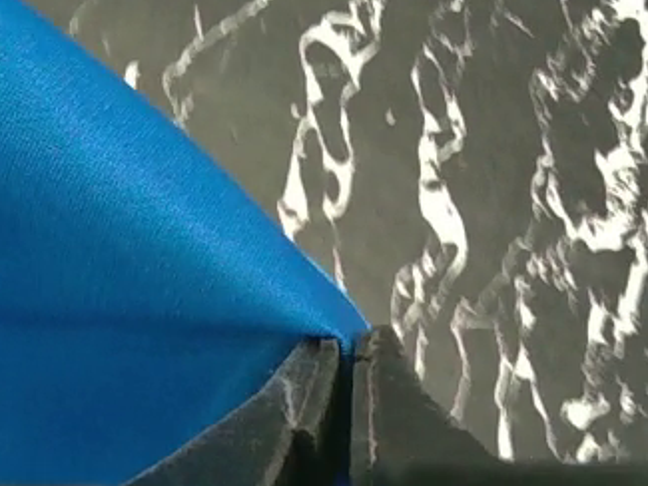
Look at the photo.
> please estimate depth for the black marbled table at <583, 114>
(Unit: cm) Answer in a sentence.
The depth of the black marbled table at <583, 114> is 37.4 centimetres.
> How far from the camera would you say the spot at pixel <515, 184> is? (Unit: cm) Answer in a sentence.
The spot at pixel <515, 184> lies at roughly 35.6 centimetres from the camera.
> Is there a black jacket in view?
nope
